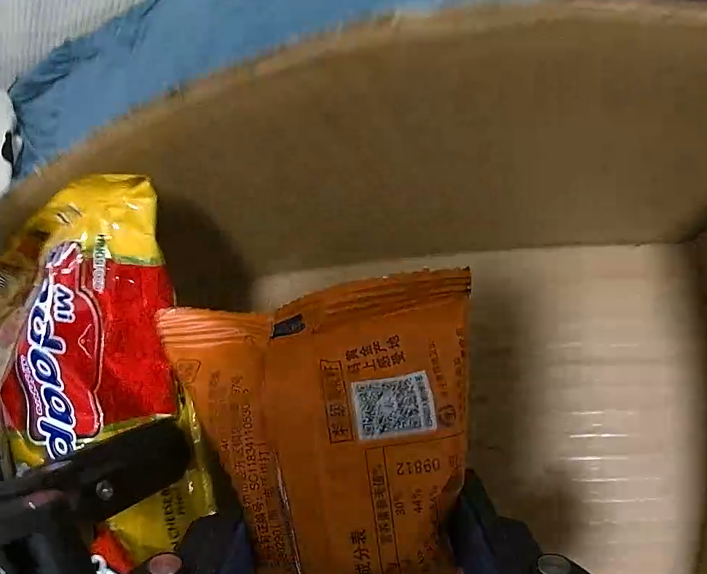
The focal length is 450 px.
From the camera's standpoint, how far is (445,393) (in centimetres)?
9.1

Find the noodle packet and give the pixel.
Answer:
(84, 342)

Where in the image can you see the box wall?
[506, 146]

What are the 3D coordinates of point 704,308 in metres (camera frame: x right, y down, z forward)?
(0.129, 0.002, 0.129)

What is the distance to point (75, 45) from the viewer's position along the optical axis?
1028 mm

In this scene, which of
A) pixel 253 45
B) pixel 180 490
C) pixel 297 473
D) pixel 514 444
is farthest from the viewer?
pixel 253 45

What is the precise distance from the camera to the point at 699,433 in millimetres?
120

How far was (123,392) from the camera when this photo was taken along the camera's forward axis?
4.31 inches

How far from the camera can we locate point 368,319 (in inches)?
3.85

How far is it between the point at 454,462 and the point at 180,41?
108.0cm

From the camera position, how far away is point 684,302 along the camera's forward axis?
0.436ft

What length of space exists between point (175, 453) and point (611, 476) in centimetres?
14.3

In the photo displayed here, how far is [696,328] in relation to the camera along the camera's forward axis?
0.423 ft

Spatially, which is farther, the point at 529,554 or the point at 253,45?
the point at 253,45

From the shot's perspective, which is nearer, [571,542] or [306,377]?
[306,377]

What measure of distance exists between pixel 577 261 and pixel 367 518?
118 millimetres

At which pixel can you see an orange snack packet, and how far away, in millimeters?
(360, 421), 91 millimeters

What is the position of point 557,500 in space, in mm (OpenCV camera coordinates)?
(73, 73, 133)

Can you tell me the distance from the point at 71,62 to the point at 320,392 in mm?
1443

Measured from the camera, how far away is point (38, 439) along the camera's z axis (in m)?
0.102
